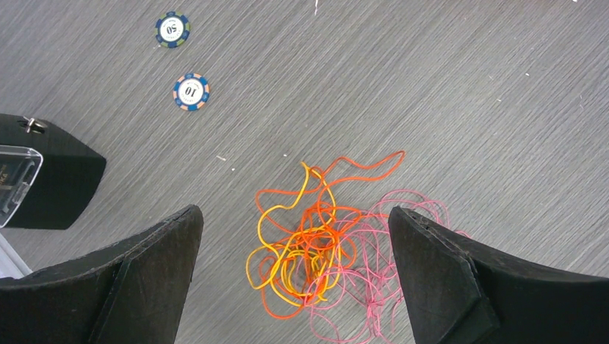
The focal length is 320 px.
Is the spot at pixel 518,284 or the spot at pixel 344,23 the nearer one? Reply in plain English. Between the spot at pixel 518,284 and the spot at pixel 344,23, the one more in the foreground is the spot at pixel 518,284.
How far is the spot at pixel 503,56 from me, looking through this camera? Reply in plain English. The depth at the spot at pixel 503,56 is 30 cm.
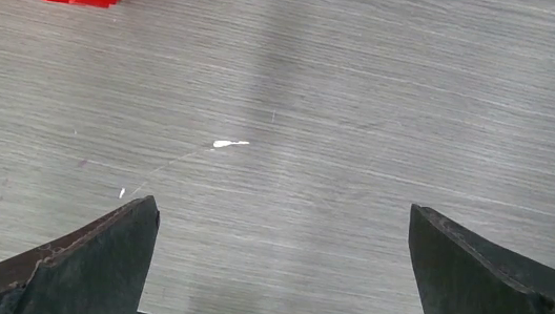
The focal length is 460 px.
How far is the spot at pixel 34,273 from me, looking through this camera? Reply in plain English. The depth at the spot at pixel 34,273 is 9 cm.
